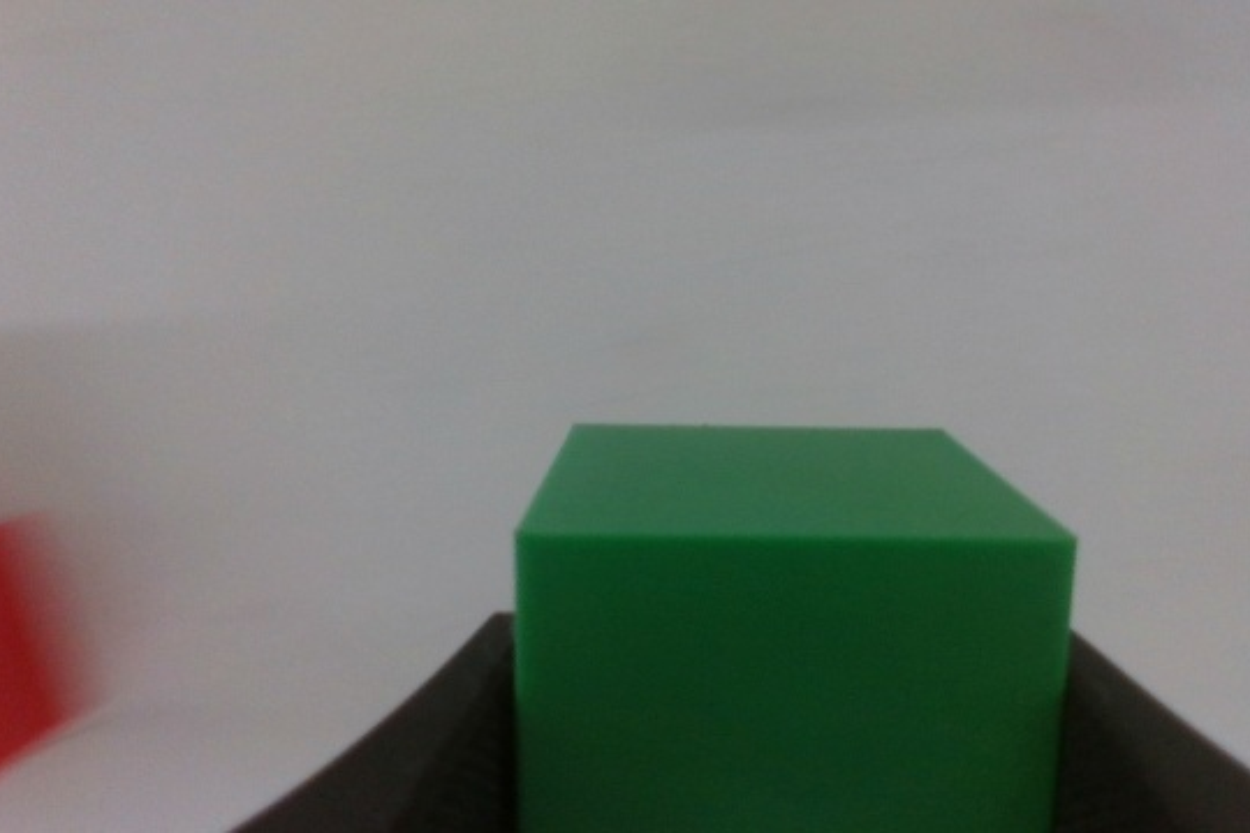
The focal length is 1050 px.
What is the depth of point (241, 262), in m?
0.247
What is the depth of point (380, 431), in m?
0.252
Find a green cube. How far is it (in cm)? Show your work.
Pixel: (797, 581)
Endpoints: (517, 629), (1068, 629)
Apparent span = 1068 − 517 = 551 px
Actual span ≈ 5.6 cm
Depth = focal length × actual span / apparent span = 1050 × 5.6 / 551 = 10.7 cm
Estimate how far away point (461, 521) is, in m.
0.256
